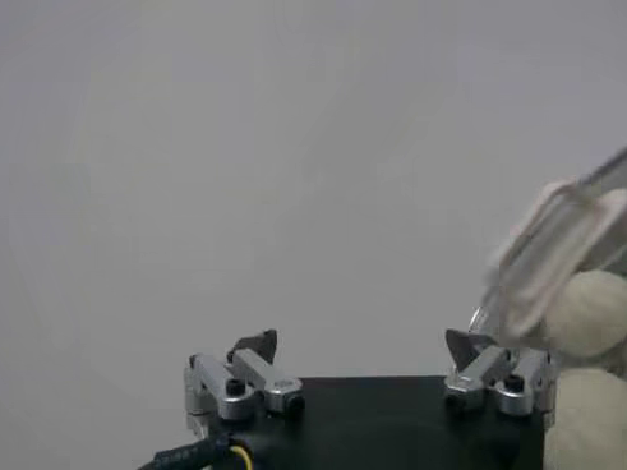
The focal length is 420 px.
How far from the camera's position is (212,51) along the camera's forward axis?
0.63 metres

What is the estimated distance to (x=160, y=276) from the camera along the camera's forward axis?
617 mm

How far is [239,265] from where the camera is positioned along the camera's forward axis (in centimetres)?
60.8

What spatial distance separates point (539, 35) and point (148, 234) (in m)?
0.63

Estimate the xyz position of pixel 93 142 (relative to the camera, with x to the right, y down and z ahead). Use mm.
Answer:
(-321, -135, 634)

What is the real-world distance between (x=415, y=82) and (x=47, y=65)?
541 millimetres

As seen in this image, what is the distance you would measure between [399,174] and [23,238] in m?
0.55

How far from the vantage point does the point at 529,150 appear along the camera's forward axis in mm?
582

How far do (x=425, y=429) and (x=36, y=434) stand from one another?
68.5 centimetres

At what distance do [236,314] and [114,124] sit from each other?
1.088 ft

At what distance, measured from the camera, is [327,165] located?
594 mm

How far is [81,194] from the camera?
63.2cm

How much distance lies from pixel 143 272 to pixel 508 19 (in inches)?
25.02

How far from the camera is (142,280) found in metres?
0.62

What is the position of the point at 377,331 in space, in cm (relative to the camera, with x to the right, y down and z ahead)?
(9.1, 13.7, 59.3)

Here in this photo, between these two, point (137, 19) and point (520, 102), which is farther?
point (137, 19)

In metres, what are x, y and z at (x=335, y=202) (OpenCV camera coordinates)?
(0.031, -0.045, 0.591)

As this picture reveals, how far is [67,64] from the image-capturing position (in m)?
0.64

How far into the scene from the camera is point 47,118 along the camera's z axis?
640 millimetres
